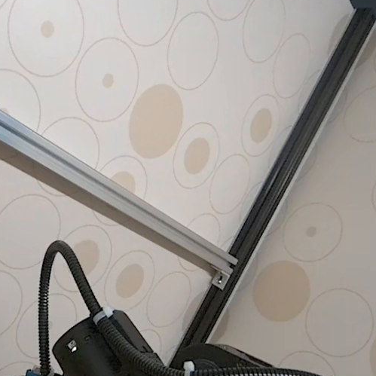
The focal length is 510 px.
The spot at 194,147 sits 0.843m from the camera.
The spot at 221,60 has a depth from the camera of 0.833m.
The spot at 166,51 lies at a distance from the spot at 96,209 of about 0.236m.
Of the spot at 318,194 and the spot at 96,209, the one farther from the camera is the spot at 318,194.
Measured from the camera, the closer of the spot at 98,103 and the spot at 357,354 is the spot at 98,103.
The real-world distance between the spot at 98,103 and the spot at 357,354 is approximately 0.537m.
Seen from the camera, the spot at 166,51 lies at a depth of 0.746m.
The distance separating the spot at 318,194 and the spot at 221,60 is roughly 0.304m.
